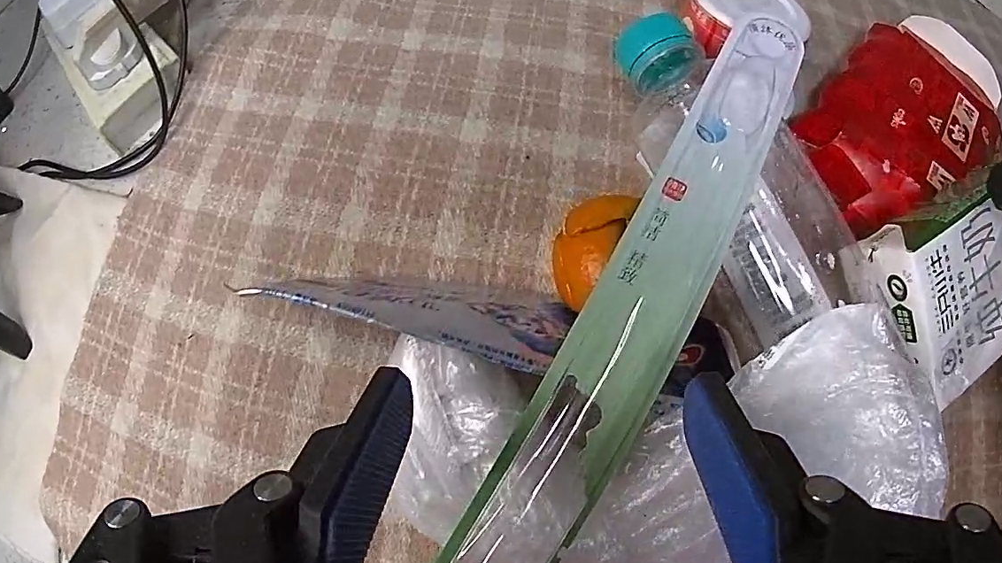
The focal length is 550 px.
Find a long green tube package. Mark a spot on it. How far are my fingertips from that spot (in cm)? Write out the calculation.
Where the fingertips would meet: pixel (541, 387), depth ≈ 13.1 cm
Long green tube package: pixel (587, 412), depth ≈ 13.7 cm
Forward = object depth - fingertip depth = 13.7 - 13.1 = 0.6 cm
Right of the fingertips ≈ 1.2 cm
Down from the fingertips ≈ 0.9 cm
Distance = √(forward² + right² + down²) = √(0.6² + 1.2² + 0.9²) = 1.6 cm
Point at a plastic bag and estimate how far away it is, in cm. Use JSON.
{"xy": [838, 388], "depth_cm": 12.1}
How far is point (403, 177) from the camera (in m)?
0.211
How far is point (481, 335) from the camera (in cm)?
14.8
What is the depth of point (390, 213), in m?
0.204
